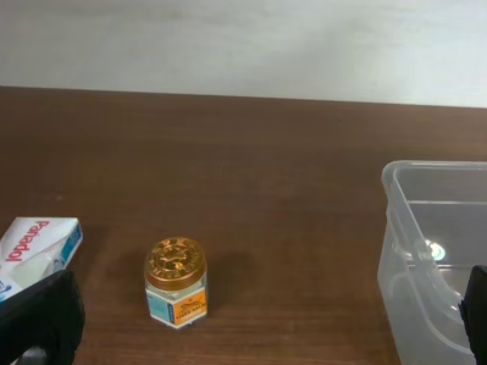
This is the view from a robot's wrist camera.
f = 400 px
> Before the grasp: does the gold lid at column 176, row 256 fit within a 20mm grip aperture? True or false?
False.
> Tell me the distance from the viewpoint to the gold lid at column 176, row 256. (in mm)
262
